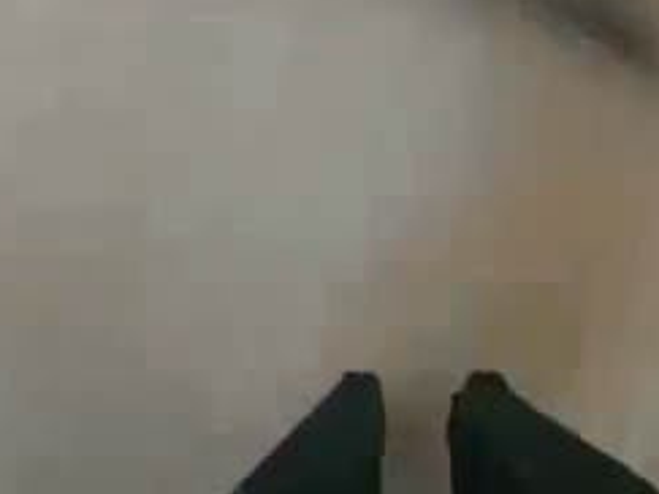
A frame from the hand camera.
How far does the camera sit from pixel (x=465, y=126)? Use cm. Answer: 15 cm
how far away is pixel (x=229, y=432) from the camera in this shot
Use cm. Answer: 13 cm
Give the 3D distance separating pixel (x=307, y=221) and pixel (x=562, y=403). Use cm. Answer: 5 cm
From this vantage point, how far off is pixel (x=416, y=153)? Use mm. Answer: 143 mm
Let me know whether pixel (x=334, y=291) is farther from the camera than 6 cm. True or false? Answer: true
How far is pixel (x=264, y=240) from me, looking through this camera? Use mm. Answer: 132 mm
